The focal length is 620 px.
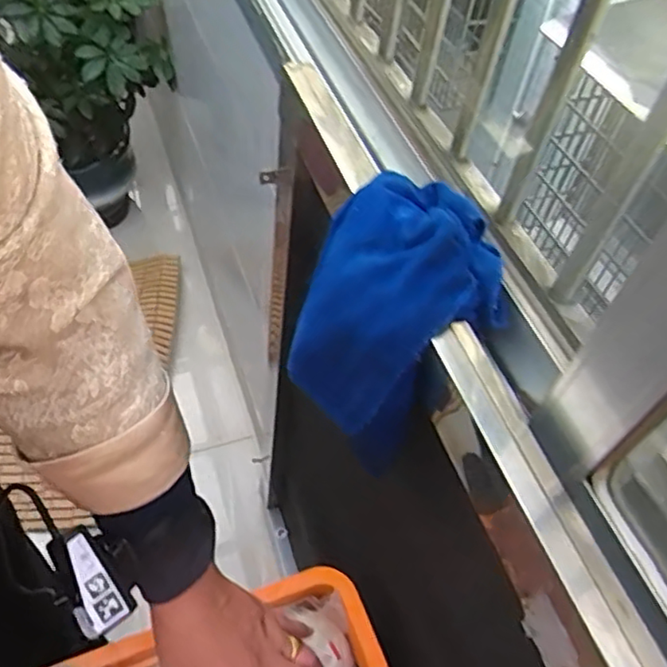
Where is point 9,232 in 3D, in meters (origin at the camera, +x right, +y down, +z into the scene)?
(-0.147, -0.046, 0.282)

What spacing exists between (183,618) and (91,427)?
6.44 inches

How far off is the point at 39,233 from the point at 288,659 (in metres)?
0.366

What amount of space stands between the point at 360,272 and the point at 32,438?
0.225 m

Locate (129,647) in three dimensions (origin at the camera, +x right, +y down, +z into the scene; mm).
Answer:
(-187, 288, 570)

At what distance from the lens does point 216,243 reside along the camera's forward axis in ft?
5.066

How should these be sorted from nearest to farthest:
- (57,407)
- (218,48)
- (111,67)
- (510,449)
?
(510,449), (57,407), (218,48), (111,67)

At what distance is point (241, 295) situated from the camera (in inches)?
59.49

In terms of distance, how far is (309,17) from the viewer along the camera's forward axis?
0.723 m

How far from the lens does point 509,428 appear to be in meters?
0.344

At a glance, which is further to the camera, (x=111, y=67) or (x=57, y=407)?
(x=111, y=67)

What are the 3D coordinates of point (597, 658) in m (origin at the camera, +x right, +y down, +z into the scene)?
(0.119, 0.147, 0.281)

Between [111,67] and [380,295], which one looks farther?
[111,67]

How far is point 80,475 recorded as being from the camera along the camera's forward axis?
39.3 cm

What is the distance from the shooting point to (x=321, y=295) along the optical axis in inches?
16.38

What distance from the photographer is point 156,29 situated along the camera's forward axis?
53.66 inches

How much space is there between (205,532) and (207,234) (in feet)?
3.936

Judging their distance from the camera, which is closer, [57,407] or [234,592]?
[57,407]

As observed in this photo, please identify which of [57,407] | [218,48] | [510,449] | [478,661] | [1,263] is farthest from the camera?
[218,48]

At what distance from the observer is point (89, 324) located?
0.359 m

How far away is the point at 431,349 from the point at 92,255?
0.200m

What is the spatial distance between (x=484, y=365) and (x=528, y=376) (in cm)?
5.4

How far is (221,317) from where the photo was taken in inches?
59.85
